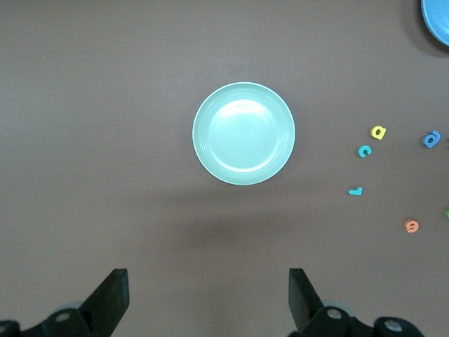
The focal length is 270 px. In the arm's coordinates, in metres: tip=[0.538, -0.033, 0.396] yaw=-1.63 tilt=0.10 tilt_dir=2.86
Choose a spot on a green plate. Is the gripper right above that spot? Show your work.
Green plate: pixel (243, 124)
Where the gripper would land: (225, 166)
Error right in the image ≈ 0.037 m
Error up in the image ≈ 0.082 m
Image right, in the arm's axes = (cos(yaw), sin(yaw)) = (cos(-1.63), sin(-1.63)) = (-0.059, -0.998)
Image up, in the arm's axes = (-sin(yaw), cos(yaw)) = (0.998, -0.059)
Move = error right · image right + error up · image up = 0.037 · (-0.059, -0.998) + 0.082 · (0.998, -0.059) = (0.080, -0.042) m
Target = tip + move = (0.538, -0.033) + (0.080, -0.042) = (0.618, -0.075) m
Distance to move = √(0.080² + (-0.042)²) = 0.090 m
Lined up (within 0.02 m)? 0.090 ≥ 0.02, so no
